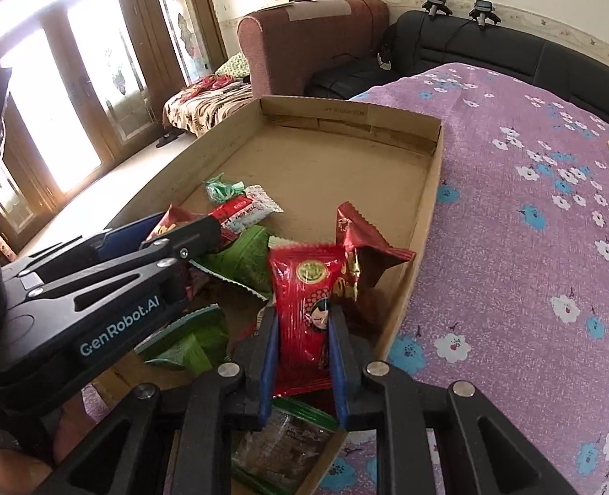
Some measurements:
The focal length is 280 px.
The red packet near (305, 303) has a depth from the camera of 11.6 cm.
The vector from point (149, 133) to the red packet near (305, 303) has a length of 302.4 cm.
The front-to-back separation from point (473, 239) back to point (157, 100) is 214.7 cm.
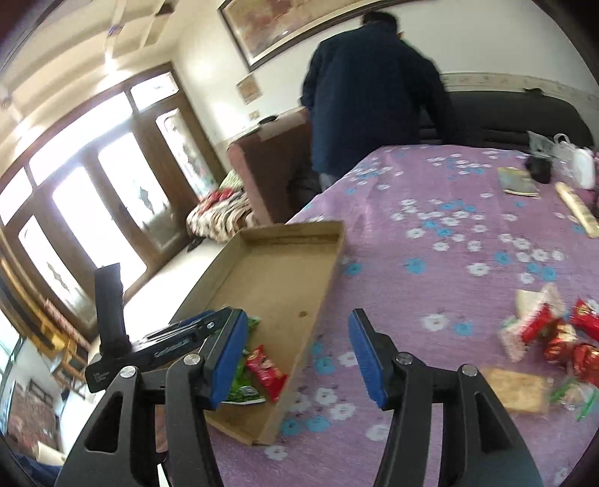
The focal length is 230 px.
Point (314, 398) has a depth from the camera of 18.8 cm.
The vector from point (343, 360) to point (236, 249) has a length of 27.9 cm.
